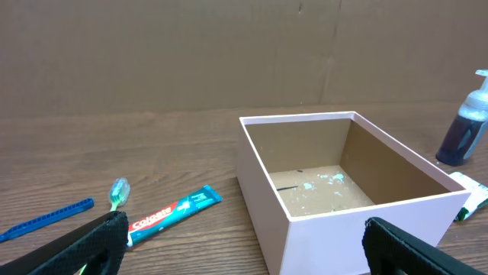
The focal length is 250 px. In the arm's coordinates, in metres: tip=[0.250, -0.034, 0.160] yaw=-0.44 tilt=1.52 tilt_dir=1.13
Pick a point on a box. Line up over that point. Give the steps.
Box: pixel (309, 143)
Spot straight below the gripper: below the image
Error right in the image ≈ 0.110 m
Error up in the image ≈ 0.272 m
Image right, in the arm's axes = (cos(yaw), sin(yaw)) = (cos(-0.44), sin(-0.44)) = (0.905, -0.426)
Image up, in the arm's axes = (-sin(yaw), cos(yaw)) = (0.426, 0.905)
Move = error right · image right + error up · image up = 0.110 · (0.905, -0.426) + 0.272 · (0.426, 0.905) = (0.215, 0.199) m
New position = tip + move = (0.250, -0.034) + (0.215, 0.199) = (0.465, 0.165) m
Length of the move = √(0.215² + 0.199²) = 0.293 m
Lined up before the move (within 0.02 m)? 0.293 ≥ 0.02, so no
